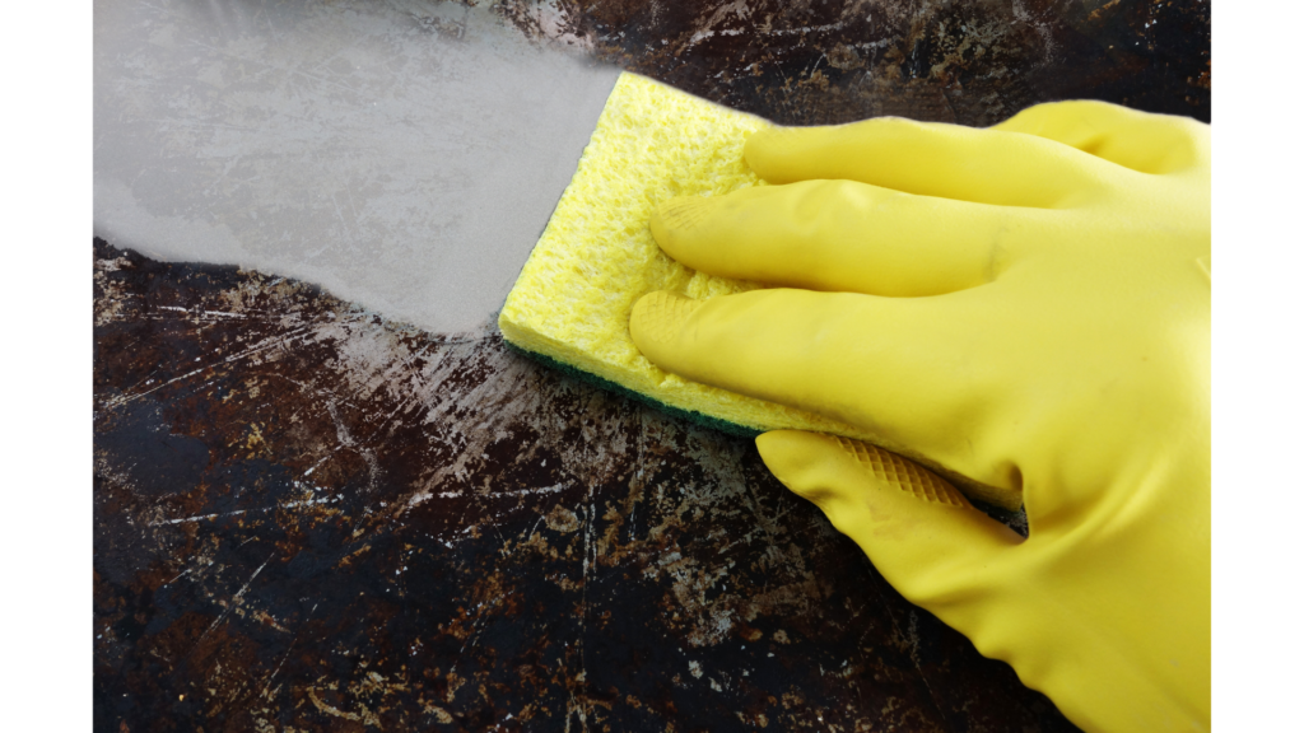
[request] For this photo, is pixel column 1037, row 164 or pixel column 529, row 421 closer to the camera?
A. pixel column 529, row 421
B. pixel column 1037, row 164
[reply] B. pixel column 1037, row 164
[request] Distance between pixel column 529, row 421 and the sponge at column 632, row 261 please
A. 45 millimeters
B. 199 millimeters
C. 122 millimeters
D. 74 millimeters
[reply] A. 45 millimeters
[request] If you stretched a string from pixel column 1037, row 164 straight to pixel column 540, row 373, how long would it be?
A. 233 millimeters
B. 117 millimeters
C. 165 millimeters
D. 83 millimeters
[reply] B. 117 millimeters
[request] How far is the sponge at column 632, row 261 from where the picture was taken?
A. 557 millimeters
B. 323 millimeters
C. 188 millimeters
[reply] C. 188 millimeters
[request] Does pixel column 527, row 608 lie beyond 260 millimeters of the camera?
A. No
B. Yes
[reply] A. No
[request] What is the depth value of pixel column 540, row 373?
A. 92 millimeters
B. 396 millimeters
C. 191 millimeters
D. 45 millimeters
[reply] C. 191 millimeters
